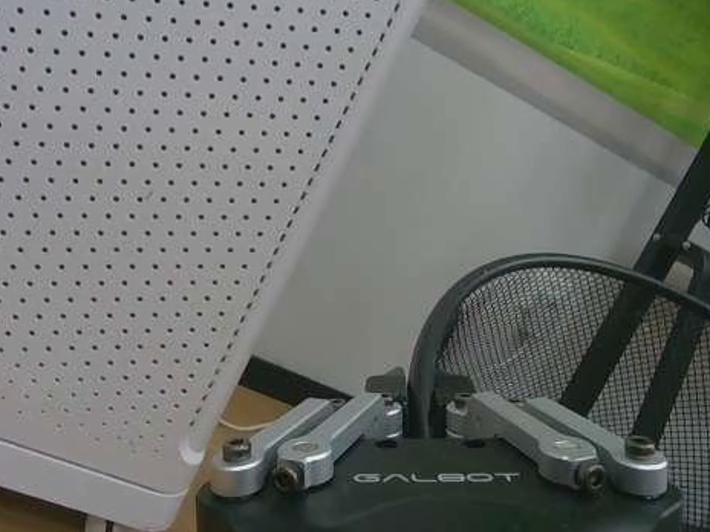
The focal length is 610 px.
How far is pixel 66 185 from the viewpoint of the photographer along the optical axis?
50.2 cm

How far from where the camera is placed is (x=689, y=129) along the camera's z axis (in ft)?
3.63

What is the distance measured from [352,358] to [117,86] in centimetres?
74.2

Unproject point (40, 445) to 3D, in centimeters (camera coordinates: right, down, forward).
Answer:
(-27.8, 15.9, 55.0)

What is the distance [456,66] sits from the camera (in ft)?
3.39

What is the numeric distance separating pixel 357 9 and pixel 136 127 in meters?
0.21

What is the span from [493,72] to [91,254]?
777 mm

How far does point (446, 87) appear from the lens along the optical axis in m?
1.04

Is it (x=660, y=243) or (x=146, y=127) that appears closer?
(x=146, y=127)

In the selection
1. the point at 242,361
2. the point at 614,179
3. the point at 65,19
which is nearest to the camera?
the point at 65,19

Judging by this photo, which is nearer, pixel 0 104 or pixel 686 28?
pixel 0 104

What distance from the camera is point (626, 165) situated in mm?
1109

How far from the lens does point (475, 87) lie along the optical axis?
104.4cm

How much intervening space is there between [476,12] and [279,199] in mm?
677

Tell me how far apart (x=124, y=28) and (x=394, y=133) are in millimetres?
622

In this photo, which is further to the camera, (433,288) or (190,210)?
(433,288)

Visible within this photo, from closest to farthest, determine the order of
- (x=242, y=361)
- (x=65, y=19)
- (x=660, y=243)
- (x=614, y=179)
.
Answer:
(x=65, y=19)
(x=242, y=361)
(x=660, y=243)
(x=614, y=179)

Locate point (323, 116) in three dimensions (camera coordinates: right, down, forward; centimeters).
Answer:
(-2.7, -12.8, 51.6)

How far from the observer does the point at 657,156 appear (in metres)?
1.11

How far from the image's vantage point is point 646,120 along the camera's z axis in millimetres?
1093

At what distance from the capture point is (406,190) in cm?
107.2

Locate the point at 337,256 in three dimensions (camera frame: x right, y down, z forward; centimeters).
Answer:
(-3.0, -1.8, 108.5)

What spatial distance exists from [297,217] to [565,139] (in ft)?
2.38
